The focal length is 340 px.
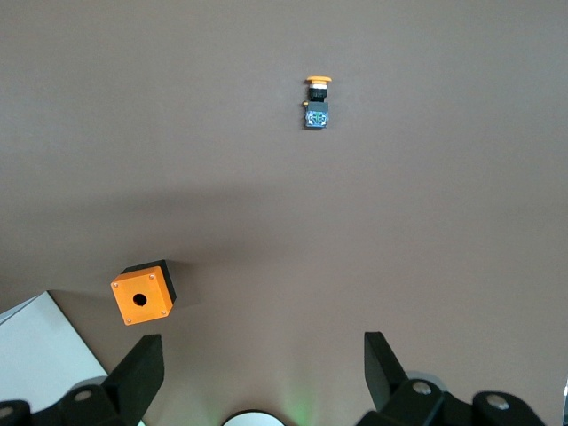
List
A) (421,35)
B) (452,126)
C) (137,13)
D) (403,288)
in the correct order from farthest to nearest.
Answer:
(403,288) > (452,126) > (421,35) > (137,13)

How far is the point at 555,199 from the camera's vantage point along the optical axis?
63.0 cm

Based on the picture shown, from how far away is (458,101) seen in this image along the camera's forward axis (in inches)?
22.65

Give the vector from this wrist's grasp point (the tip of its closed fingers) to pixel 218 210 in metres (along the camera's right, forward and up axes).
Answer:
(-0.104, 0.424, 0.066)

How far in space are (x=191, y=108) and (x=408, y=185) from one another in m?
0.390

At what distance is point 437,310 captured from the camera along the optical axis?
66.5cm

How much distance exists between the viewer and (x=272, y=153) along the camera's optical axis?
57.3 centimetres

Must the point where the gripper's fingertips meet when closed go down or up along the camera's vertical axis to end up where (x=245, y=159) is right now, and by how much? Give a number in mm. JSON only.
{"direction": "up", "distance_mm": 151}

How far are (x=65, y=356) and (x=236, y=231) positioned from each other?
13.61 inches

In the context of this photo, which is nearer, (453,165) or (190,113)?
(190,113)

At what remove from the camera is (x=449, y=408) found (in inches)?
3.96

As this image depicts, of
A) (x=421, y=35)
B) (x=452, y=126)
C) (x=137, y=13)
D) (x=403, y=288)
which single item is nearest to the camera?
(x=137, y=13)

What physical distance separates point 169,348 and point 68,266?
23.0 cm

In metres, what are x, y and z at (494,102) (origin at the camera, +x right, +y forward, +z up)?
(0.356, 0.581, 0.191)

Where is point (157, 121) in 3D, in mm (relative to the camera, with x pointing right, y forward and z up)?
(-206, 548, 149)

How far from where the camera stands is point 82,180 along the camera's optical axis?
0.559 m

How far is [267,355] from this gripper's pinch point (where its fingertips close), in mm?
540

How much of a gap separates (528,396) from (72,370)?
0.898m

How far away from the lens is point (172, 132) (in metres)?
0.553

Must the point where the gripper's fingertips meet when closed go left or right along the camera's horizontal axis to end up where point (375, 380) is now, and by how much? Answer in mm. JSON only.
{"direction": "right", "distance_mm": 46}

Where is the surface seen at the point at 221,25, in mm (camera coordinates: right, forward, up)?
(-99, 522, 289)

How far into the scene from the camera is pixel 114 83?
530 mm

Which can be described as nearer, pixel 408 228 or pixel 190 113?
pixel 190 113

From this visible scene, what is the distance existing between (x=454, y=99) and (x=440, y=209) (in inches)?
7.48

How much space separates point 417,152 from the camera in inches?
23.25

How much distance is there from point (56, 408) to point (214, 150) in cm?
49.1
